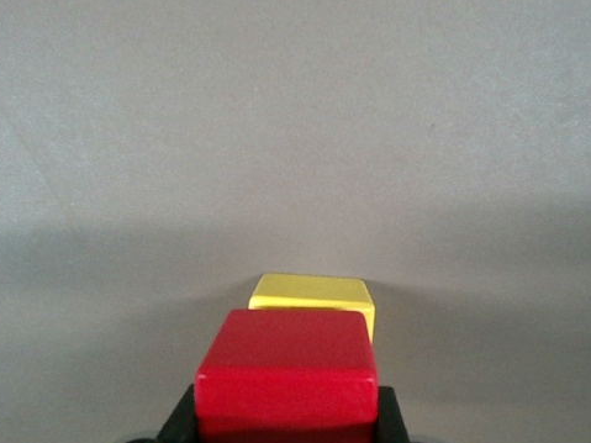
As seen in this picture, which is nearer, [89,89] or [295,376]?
[295,376]

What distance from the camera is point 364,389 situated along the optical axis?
13.2 cm

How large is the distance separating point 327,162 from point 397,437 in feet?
0.462

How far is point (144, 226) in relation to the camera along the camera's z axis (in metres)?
0.241

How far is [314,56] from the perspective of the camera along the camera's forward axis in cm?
23.0

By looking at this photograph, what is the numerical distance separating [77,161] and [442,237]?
183 mm

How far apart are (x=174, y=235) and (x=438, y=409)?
0.530 ft

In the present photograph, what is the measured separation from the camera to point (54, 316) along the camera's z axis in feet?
0.813

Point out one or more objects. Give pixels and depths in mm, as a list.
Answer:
- red block [284,373]: 134 mm
- yellow cube [314,299]: 193 mm

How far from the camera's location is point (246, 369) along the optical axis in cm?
13.5

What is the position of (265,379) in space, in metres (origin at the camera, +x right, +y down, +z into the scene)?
(-0.008, 0.045, 0.133)

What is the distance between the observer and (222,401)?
134 mm

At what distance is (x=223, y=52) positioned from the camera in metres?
0.233

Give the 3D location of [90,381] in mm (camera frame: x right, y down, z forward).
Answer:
(-107, 84, 249)

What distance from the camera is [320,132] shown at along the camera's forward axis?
0.233 metres

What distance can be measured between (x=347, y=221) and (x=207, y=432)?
0.127 meters

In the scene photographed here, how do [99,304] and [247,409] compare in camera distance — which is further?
[99,304]
